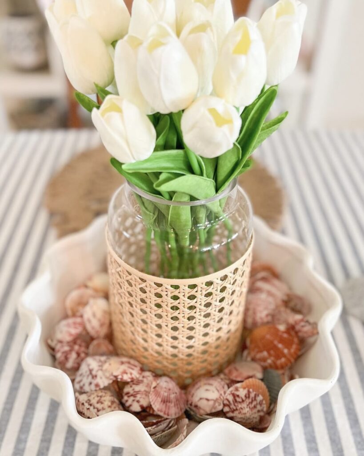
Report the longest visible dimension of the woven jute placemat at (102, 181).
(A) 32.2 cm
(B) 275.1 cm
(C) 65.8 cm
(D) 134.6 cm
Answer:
(A) 32.2 cm
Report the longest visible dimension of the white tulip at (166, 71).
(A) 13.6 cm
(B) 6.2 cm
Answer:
(B) 6.2 cm
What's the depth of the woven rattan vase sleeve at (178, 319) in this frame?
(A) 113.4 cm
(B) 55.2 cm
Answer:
(B) 55.2 cm
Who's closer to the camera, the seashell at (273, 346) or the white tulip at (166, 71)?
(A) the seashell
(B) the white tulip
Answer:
(B) the white tulip
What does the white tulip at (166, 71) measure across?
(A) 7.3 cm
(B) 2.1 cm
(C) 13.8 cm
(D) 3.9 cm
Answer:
(D) 3.9 cm
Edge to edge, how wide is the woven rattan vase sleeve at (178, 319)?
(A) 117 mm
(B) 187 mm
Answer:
(A) 117 mm
